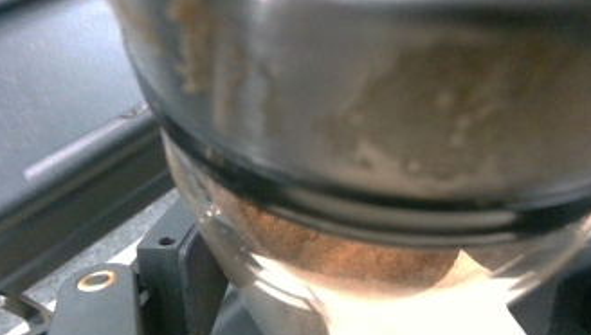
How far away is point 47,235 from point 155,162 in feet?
0.247

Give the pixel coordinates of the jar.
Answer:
[404, 173]

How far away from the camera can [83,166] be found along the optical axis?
0.231 meters

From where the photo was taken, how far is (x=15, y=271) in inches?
9.46

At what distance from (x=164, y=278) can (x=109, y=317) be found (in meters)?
0.015

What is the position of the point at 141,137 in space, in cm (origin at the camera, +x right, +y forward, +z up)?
(-9.5, 24.8, 1.8)

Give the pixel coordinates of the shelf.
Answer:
[33,128]

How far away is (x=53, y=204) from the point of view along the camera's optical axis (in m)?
0.231

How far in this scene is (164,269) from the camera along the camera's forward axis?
0.233ft

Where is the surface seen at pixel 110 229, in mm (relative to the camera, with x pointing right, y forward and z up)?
(-126, 275, -43)

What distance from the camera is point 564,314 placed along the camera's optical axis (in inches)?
2.73

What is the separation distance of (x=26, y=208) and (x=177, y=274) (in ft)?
0.640

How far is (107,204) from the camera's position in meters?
0.259

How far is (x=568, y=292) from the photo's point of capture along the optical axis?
0.223 feet

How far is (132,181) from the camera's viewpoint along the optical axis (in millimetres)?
264
